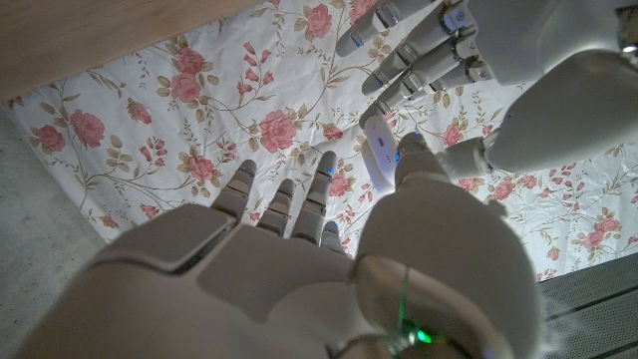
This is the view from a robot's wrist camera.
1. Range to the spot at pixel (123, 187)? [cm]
About 49.2 centimeters
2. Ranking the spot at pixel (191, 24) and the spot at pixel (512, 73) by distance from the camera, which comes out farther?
The spot at pixel (191, 24)
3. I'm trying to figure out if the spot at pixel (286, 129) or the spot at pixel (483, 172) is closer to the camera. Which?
The spot at pixel (483, 172)
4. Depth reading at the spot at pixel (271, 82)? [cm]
About 45.4 centimeters
